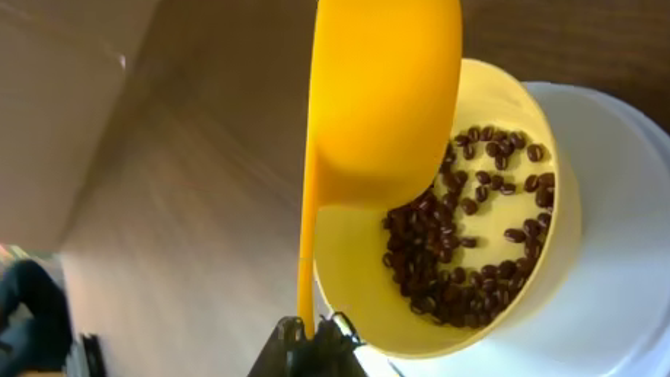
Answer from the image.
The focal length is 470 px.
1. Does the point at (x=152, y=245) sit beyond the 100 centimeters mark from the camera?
No
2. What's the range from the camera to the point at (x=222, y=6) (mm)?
613
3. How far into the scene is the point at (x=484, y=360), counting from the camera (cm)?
20.3
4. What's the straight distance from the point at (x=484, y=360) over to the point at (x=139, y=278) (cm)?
48.9
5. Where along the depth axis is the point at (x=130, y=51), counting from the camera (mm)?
844
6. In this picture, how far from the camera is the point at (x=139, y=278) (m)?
0.581
